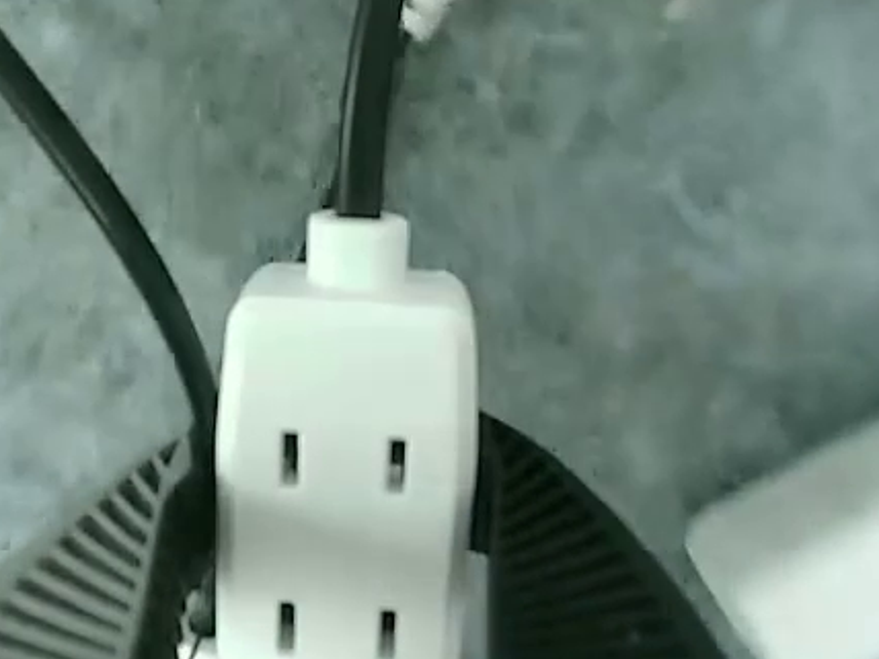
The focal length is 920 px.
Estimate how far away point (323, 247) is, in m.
0.111
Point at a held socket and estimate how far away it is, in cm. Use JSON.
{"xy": [344, 389], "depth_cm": 10.8}
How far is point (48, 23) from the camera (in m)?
0.144
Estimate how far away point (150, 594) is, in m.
0.092
